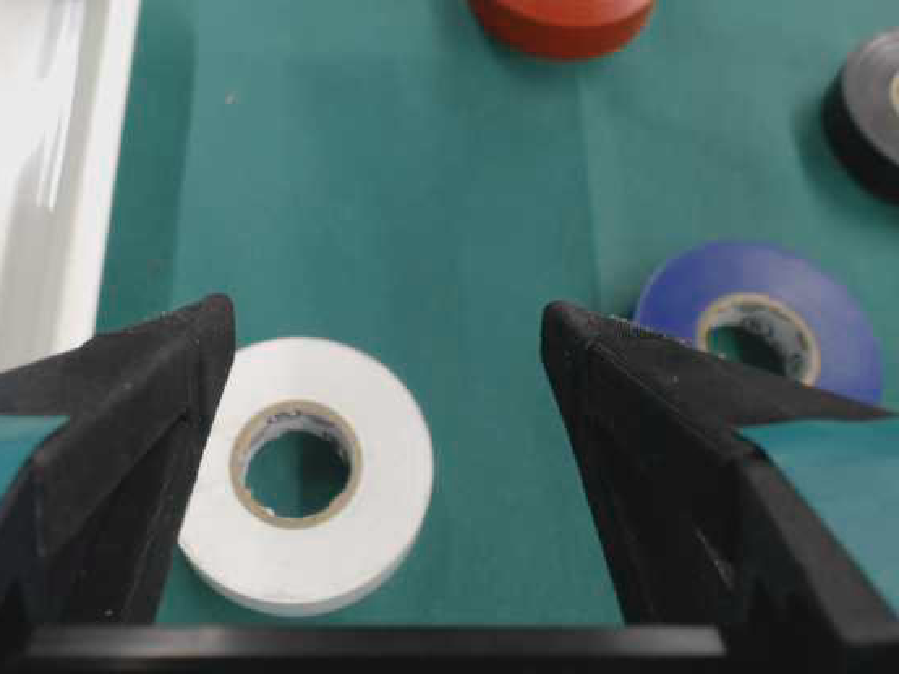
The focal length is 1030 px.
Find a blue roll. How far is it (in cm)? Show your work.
Position in the image: (760, 289)
Opposite edges: (657, 271), (878, 344)
Size in pixels = √((878 − 657)² + (344 − 271)²) = 233 px
Physical size ≈ 6.9 cm
Distance = focal length × physical size / size in pixels = 1030 × 6.9 / 233 = 30.5 cm
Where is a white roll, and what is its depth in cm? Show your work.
Position in the image: (292, 567)
Opposite edges: (273, 613), (357, 351)
Size in pixels = √((357 − 273)² + (613 − 351)²) = 275 px
Physical size ≈ 7.6 cm
Distance = focal length × physical size / size in pixels = 1030 × 7.6 / 275 = 28.5 cm
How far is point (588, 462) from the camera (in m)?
0.15
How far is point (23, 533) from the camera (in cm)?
9.4
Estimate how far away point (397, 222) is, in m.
0.35
